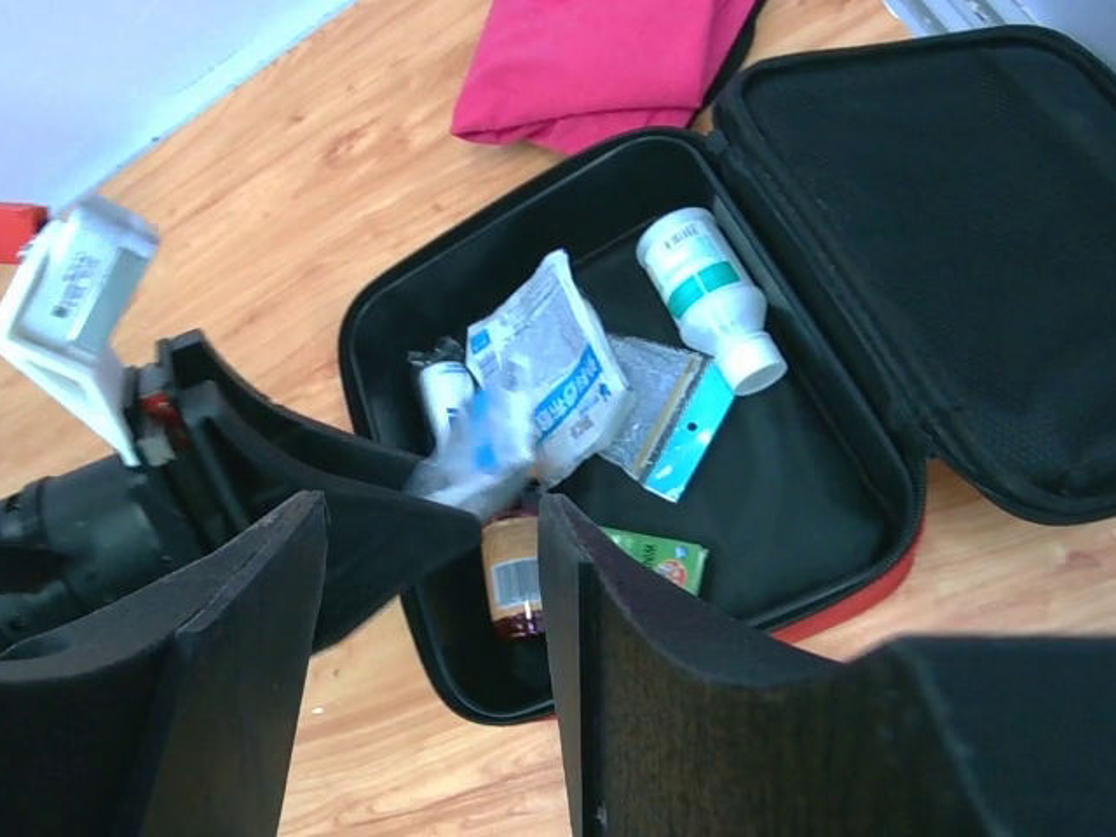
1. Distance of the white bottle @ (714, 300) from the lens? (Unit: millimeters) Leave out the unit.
375
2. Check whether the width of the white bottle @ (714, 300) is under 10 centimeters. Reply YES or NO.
YES.
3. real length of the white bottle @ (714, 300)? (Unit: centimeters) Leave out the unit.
10.5
